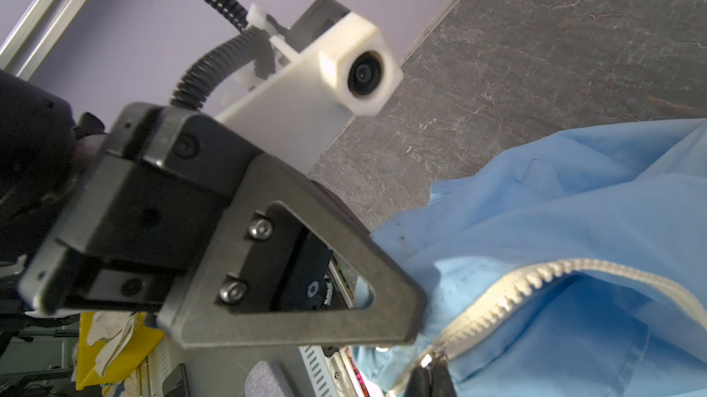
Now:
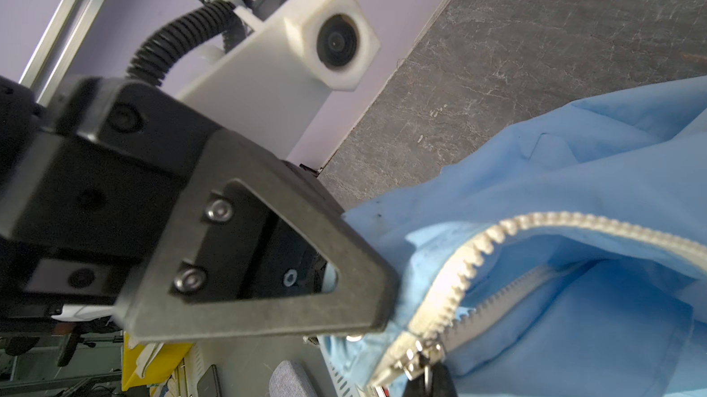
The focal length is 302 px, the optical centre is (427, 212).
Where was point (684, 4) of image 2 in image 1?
[652, 52]
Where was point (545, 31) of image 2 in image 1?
[530, 60]
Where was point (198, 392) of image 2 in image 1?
[163, 392]
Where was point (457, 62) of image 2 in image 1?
[447, 79]
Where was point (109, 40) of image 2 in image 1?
[95, 27]
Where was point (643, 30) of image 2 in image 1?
[616, 71]
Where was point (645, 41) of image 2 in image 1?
[618, 81]
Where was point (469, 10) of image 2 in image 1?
[460, 30]
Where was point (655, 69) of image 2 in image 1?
[625, 107]
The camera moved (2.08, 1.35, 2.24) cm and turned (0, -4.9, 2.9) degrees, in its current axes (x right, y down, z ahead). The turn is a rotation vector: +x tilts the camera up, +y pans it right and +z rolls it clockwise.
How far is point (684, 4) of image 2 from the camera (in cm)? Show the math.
In image 1: (652, 52)
Lens distortion: small, but non-square pixels can throw off triangulation
Depth by eye: about 36.5 cm
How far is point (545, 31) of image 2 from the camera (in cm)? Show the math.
In image 1: (530, 60)
Lens distortion: small, but non-square pixels can throw off triangulation
Depth by eye: about 45.5 cm
